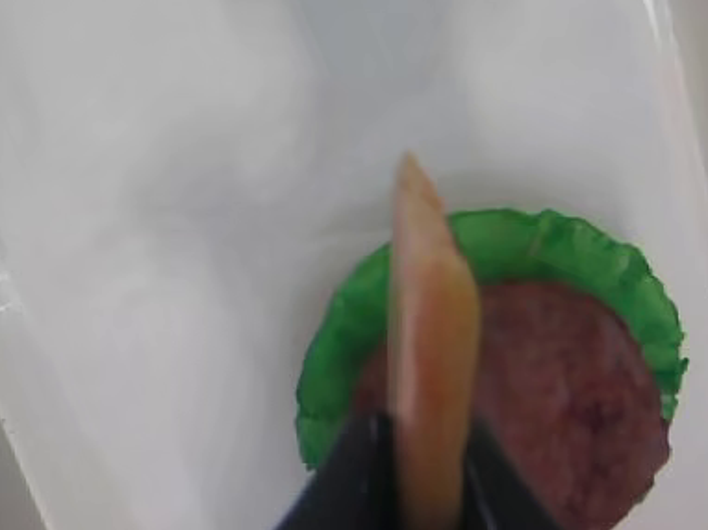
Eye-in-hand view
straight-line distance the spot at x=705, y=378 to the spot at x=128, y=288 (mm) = 192
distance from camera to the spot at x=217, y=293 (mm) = 277
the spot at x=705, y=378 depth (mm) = 306
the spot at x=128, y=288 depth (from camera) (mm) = 274
